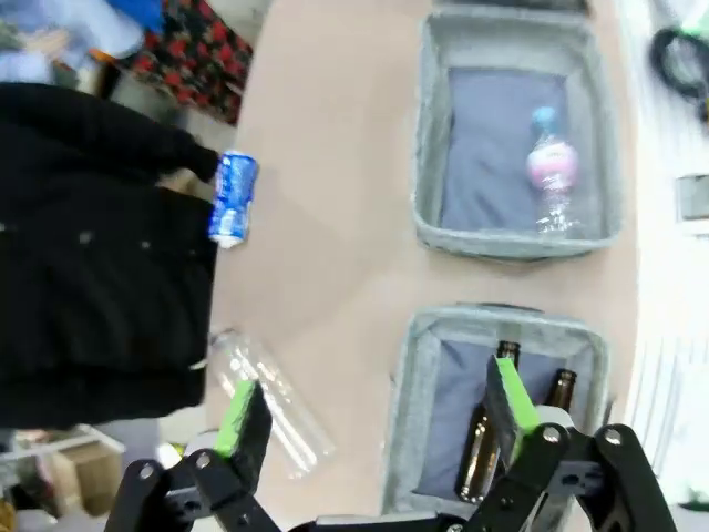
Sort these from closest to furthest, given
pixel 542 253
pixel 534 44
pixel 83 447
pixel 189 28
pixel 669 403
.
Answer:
pixel 542 253, pixel 534 44, pixel 669 403, pixel 189 28, pixel 83 447

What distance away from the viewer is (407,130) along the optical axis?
51.6 centimetres

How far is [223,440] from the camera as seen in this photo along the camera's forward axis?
0.11 metres

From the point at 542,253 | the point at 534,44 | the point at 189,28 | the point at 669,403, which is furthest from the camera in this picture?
the point at 189,28

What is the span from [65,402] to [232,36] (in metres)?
1.09

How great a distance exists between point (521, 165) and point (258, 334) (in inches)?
16.68

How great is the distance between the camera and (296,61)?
58.8cm

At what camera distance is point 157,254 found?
0.56 meters

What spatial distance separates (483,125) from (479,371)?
308 millimetres

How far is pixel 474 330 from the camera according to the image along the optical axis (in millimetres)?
457

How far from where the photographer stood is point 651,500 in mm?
62

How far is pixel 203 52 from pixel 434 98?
901 millimetres

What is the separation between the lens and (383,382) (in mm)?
499

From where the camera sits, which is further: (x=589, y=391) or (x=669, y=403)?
(x=669, y=403)

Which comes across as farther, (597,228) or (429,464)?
(429,464)

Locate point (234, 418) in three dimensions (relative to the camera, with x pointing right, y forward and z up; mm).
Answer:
(-39, 118, -46)

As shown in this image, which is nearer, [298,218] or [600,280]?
[600,280]

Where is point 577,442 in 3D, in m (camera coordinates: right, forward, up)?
(0.062, 0.094, -0.048)

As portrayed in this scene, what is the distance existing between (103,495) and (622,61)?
2.69m

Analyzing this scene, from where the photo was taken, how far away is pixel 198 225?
2.226 ft

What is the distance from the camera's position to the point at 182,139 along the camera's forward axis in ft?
2.29

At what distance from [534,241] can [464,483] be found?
28.2 cm

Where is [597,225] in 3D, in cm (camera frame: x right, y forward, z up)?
(27.8, 40.3, 5.4)
